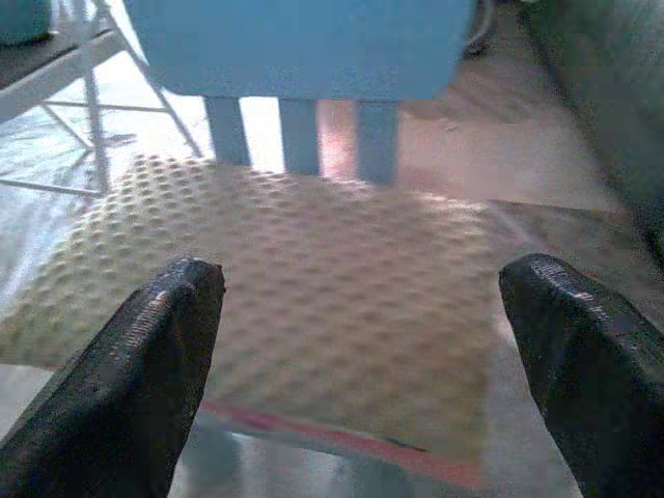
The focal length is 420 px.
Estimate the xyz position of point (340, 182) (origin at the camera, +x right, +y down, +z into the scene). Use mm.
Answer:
(8, -65, 433)

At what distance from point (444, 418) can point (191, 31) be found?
0.421 meters

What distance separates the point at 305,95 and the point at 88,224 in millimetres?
251

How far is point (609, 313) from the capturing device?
0.070m

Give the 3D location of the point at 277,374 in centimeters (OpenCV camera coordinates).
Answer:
(-3.9, 9.0, 29.8)

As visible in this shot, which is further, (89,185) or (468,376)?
(89,185)

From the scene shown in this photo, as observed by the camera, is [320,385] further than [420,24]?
No

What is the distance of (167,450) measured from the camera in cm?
7.2

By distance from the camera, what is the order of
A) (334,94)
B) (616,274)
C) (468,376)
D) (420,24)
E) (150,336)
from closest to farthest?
(150,336) < (468,376) < (420,24) < (334,94) < (616,274)

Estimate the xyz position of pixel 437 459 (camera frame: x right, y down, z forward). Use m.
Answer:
(0.068, 0.139, 0.275)

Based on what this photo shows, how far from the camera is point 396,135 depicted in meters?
0.449

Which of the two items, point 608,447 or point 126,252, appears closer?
point 608,447

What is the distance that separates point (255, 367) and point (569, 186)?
2.949ft

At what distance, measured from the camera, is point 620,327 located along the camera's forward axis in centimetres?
6.7

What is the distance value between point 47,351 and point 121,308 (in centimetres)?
34.1

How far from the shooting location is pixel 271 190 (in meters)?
0.422

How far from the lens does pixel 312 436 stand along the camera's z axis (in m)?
0.291

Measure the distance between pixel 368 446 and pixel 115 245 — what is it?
0.277 metres

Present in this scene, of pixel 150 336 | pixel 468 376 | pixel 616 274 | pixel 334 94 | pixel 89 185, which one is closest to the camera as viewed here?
pixel 150 336

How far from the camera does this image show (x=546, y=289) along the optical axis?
83 mm

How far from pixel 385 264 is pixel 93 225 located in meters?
0.282

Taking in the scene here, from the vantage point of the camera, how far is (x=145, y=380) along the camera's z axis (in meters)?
0.064

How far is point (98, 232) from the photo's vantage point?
394 mm
